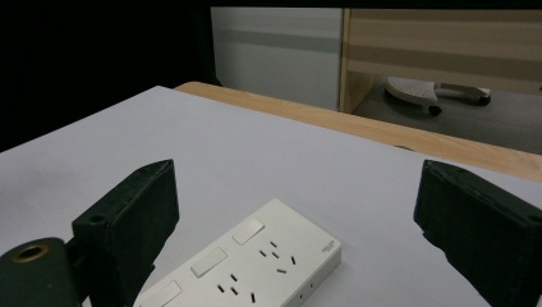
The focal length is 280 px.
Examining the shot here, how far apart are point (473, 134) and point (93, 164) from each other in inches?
65.82

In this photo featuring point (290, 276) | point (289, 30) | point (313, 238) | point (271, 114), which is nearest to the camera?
point (290, 276)

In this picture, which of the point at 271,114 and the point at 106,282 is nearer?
the point at 106,282

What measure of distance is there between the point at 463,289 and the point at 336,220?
0.116m

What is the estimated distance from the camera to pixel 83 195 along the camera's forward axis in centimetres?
35.5

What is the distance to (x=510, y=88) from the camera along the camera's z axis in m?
1.147

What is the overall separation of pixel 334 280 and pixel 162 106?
0.470m

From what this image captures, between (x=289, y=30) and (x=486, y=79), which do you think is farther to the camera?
(x=289, y=30)

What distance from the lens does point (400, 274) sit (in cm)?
23.5

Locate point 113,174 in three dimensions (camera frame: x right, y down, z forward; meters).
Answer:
(-0.220, 0.030, 0.386)

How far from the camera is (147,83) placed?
3.948 feet

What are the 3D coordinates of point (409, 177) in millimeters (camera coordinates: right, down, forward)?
(168, 29, 334)

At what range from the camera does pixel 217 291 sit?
0.212 metres

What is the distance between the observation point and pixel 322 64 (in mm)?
1498

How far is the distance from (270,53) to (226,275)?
1564mm

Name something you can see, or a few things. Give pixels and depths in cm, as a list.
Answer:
- strip (247, 269): 22.5 cm

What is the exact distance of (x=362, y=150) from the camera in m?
0.385

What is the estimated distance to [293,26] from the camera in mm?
1480
